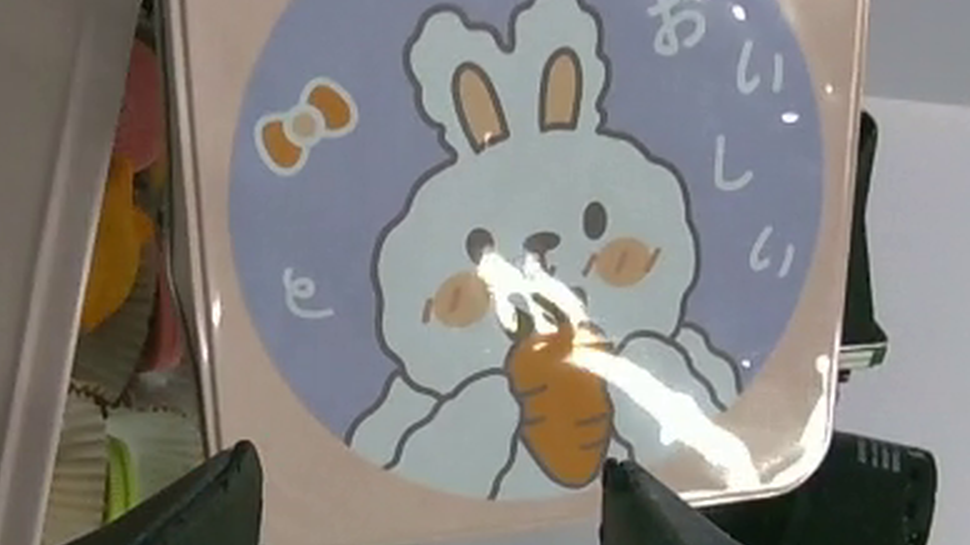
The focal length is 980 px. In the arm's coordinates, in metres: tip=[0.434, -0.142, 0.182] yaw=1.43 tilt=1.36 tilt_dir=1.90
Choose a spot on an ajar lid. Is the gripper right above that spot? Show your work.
Ajar lid: pixel (511, 66)
Going straight down, the gripper lands: left of the picture
Error right in the picture ~ 0.114 m
Error up in the picture ~ 0.045 m
Picture right, in the arm's axes = (cos(yaw), sin(yaw)) = (cos(1.43), sin(1.43)) = (0.140, 0.990)
Picture up, in the arm's axes = (-sin(yaw), cos(yaw)) = (-0.990, 0.140)
Move = error right * picture right + error up * picture up = 0.114 * (0.140, 0.990) + 0.045 * (-0.990, 0.140) = (-0.029, 0.119) m
Goal = tip + move = (0.434, -0.142) + (-0.029, 0.119) = (0.405, -0.023) m
Length of the move = sqrt((-0.029)**2 + 0.119**2) = 0.122 m
Lined up (within 0.02 m)? 0.122 >= 0.02, so no
